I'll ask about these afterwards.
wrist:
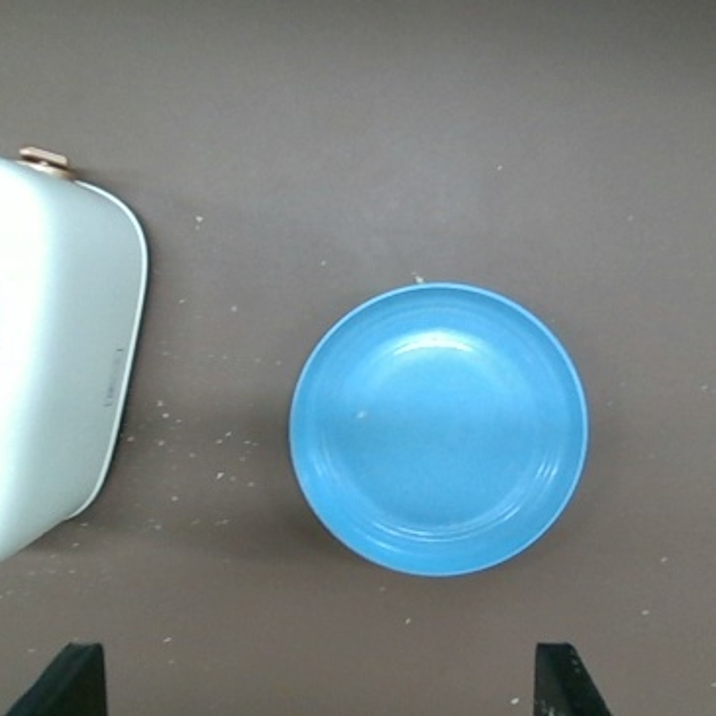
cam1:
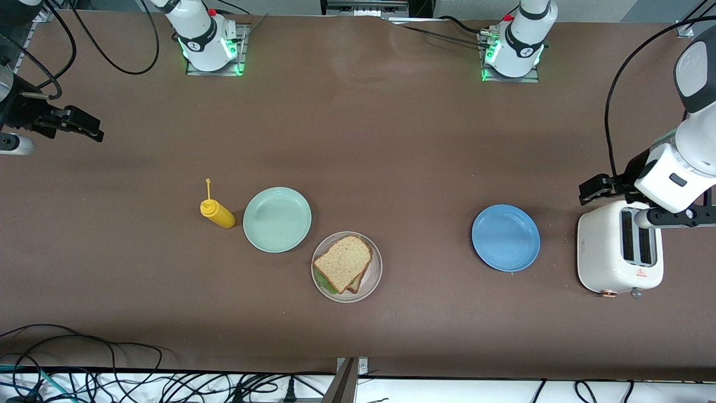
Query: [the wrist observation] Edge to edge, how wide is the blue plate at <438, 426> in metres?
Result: 0.198 m
